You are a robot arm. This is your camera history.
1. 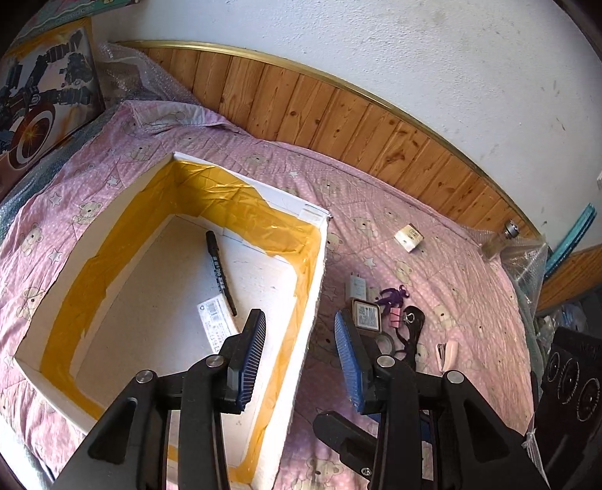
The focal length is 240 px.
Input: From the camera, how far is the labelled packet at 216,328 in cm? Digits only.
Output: 25.1
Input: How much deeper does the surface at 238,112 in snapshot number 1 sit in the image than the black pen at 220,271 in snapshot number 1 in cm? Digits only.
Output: 25.3
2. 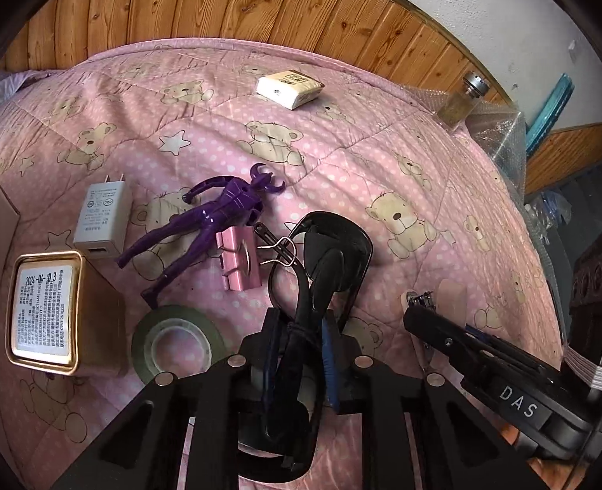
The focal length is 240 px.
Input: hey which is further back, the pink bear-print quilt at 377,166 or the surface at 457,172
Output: surface at 457,172
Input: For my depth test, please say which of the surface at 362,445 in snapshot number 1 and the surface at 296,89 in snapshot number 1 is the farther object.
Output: surface at 296,89 in snapshot number 1
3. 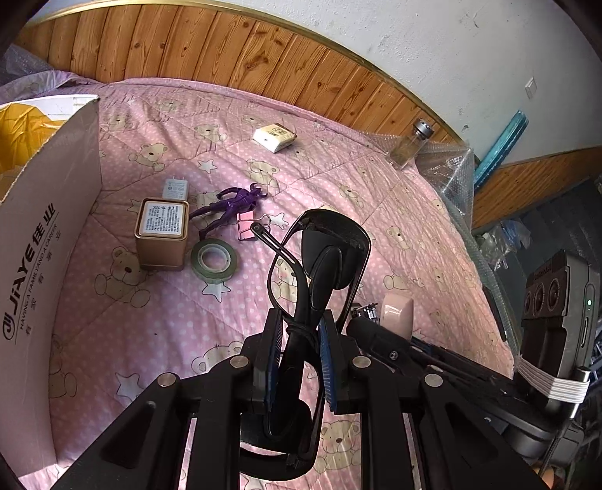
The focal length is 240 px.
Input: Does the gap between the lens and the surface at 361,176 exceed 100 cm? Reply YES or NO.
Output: NO
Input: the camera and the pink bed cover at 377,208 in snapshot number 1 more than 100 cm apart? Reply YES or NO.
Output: NO
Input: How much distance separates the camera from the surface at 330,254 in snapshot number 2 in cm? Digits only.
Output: 12.1
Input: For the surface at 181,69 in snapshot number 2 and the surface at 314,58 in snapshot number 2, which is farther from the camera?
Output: surface at 314,58 in snapshot number 2
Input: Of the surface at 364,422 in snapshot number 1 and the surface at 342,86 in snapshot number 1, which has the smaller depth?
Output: surface at 364,422 in snapshot number 1
